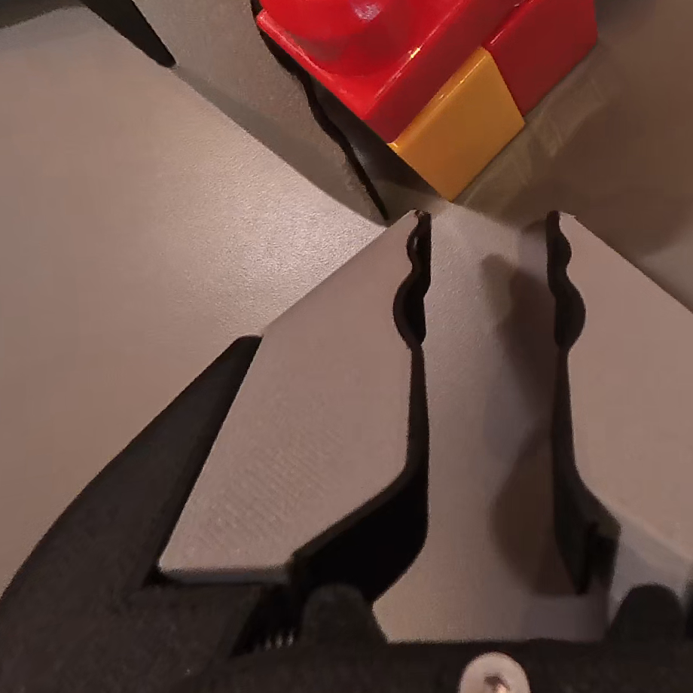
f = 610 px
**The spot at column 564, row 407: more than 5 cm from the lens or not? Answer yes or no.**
yes

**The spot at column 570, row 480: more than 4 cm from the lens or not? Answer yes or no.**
yes

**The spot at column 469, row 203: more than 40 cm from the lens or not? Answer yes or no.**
no

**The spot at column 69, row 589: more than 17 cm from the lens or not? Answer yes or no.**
no

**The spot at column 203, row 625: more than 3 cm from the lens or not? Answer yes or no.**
yes

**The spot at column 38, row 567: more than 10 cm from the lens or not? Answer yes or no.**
no

